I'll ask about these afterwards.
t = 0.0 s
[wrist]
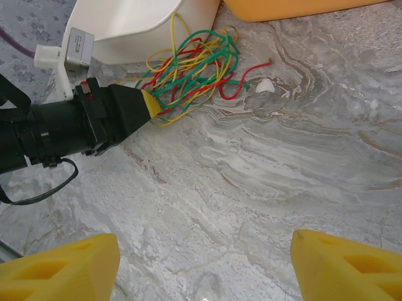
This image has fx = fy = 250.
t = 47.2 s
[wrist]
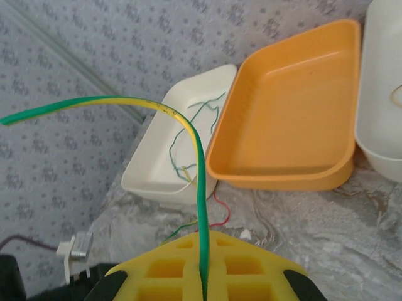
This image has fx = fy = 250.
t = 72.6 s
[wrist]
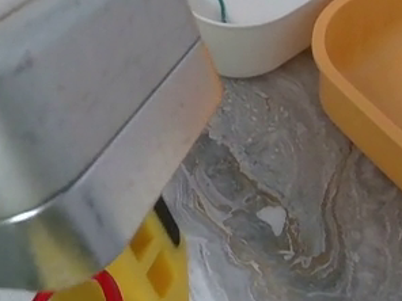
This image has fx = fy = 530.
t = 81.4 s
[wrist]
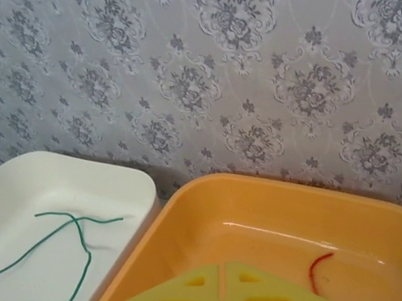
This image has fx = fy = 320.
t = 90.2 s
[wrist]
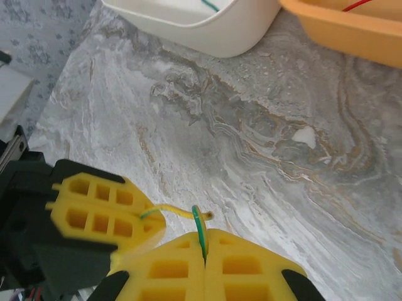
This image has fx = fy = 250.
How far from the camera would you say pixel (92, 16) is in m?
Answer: 0.508 m.
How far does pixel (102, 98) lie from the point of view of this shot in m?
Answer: 0.414 m.
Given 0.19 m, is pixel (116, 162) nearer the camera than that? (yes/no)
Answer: No.
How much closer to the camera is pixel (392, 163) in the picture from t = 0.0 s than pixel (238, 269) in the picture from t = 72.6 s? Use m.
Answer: 0.169 m.
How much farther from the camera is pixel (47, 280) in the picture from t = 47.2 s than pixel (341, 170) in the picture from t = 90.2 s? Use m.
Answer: 0.483 m.
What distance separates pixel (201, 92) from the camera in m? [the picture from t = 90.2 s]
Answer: 0.299 m.
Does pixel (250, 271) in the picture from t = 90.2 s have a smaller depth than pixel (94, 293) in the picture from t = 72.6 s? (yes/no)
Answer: Yes.
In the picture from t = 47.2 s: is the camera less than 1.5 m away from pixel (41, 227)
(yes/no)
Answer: Yes.
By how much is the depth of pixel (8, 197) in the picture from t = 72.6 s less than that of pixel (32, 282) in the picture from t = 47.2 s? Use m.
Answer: 0.599 m.
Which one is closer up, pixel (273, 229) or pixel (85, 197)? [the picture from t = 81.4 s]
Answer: Pixel (273, 229).
